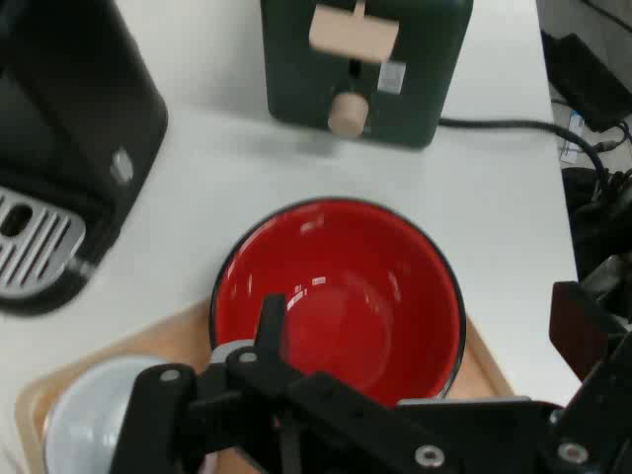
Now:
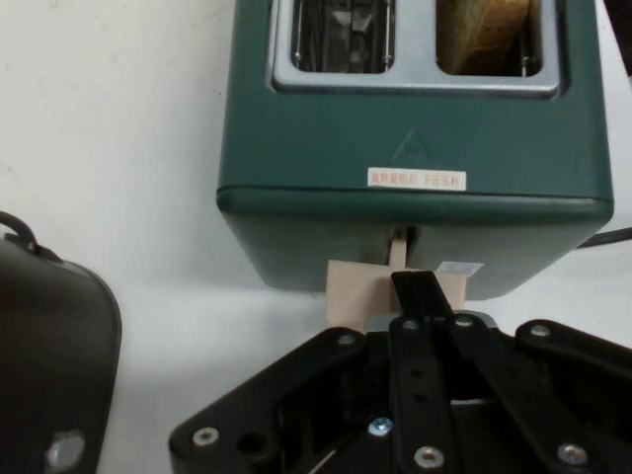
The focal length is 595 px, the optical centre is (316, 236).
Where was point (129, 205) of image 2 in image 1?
[187, 57]
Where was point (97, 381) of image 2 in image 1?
[148, 142]
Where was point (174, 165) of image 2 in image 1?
[222, 38]
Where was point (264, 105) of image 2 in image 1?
out of view
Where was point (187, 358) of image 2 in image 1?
[208, 152]
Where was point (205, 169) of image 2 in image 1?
[243, 44]
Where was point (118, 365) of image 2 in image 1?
[160, 148]
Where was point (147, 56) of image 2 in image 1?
out of view
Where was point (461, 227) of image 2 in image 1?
[391, 9]
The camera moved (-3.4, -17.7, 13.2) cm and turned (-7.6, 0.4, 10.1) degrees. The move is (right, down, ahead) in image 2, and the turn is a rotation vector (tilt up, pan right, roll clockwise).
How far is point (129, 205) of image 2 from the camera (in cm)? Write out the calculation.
In image 1: (187, 57)
Lens distortion: small
With the camera's turn undone = (187, 57) rotated by (7.6, -0.4, -10.1) degrees = (138, -5)
Parallax in y = -5 - 205 = -210 px
Pixels from centre = -5 - 236 = -241 px
Depth = (focal length * move down - pixels from centre * move ahead) / parallax = (595 * (-17.7) - (-241) * 13.2) / (-210) = (-10531.5 - (-3181.2)) / (-210) = -7350.3 / (-210) = 35.0 cm
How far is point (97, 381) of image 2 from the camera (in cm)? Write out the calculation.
In image 1: (148, 142)
Lens distortion: small
With the camera's turn undone = (148, 142) rotated by (7.6, -0.4, -10.1) degrees = (118, 92)
Parallax in y = 92 - 381 = -289 px
Pixels from centre = 92 - 236 = -144 px
Depth = (focal length * move down - pixels from centre * move ahead) / parallax = (595 * (-17.7) - (-144) * 13.2) / (-289) = (-10531.5 - (-1900.8)) / (-289) = -8630.7 / (-289) = 29.9 cm
